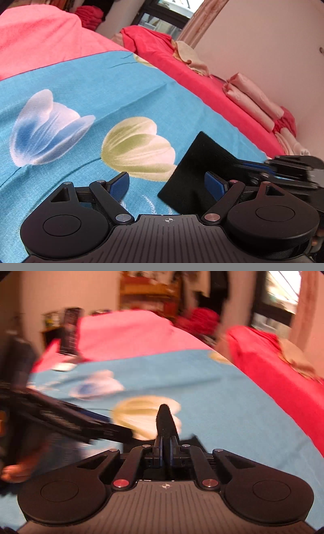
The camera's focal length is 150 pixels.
The distance from the camera to the red bed cover at 182,67 is 89.9 cm.
The camera's distance to the point at 181,15 comes out to 133.8 cm.
The range from the camera to the point at 295,126 is 112.1 cm.
The point at 72,99 is at a depth of 19.3 cm.
From the red bed cover at 182,67 to the point at 136,45 it is 33.7 cm.
The point at 201,63 is at a depth of 105.1 cm.
From the viewpoint of this photo, the point at 136,45 is 82.8 cm away.
Depth comparison of the point at 173,156 and the point at 138,205: the farther is the point at 173,156.
